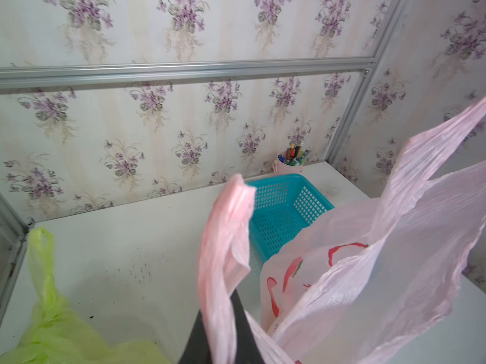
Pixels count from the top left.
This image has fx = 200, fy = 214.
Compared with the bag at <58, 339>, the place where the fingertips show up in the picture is higher.
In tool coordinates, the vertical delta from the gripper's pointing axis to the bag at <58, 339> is 8.3 in down.
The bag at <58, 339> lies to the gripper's left.
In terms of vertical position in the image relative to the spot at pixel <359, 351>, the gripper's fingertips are further up.
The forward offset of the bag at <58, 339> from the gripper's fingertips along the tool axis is 3.5 in.
